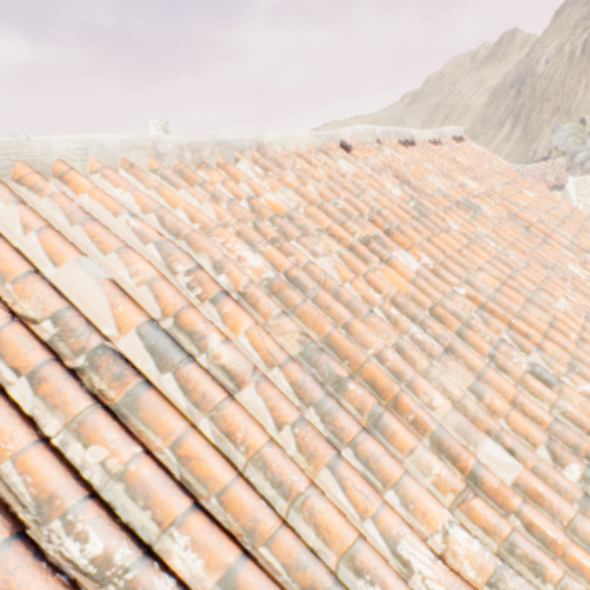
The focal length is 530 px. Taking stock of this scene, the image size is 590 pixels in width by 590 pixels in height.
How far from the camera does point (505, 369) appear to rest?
2957 mm

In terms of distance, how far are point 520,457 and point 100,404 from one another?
5.96 feet

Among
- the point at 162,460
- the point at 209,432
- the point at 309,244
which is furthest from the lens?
the point at 309,244

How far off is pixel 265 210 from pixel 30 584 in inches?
90.2

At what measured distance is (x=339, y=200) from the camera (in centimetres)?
383

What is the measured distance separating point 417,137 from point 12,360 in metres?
5.59

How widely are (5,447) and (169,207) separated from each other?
160 cm

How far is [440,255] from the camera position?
3.79 meters

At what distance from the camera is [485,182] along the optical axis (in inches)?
238

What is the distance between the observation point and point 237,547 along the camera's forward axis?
5.20 ft

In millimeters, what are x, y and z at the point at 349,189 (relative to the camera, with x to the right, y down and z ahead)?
(442, -847, 4144)

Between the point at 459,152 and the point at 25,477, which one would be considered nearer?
the point at 25,477

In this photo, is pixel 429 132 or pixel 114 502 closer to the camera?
pixel 114 502

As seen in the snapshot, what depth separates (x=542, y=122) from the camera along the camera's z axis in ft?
221

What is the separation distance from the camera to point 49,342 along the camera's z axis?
198cm

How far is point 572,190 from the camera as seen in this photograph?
33.9 m

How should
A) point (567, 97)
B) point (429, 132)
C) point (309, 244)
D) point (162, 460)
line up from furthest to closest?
point (567, 97)
point (429, 132)
point (309, 244)
point (162, 460)

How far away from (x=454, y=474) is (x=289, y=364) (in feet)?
2.61

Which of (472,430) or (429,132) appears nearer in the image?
(472,430)

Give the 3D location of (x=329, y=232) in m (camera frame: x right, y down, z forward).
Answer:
(0.24, -0.42, 3.45)

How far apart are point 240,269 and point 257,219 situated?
58 cm

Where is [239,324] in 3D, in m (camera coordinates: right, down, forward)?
(-0.23, 0.12, 2.37)

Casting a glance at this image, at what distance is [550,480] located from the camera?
2.38m
